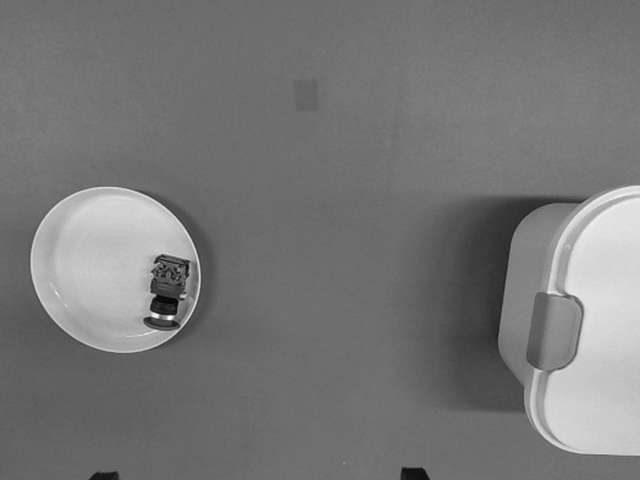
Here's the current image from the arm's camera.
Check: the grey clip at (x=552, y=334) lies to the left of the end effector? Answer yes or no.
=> no
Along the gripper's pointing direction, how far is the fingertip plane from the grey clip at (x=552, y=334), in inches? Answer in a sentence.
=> The gripper's remaining advance to be level with the grey clip at (x=552, y=334) is 8.9 inches.
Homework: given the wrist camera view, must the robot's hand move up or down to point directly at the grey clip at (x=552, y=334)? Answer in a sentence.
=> Judging by the wrist camera, the tool tip reaches alignment with the grey clip at (x=552, y=334) by moving up.
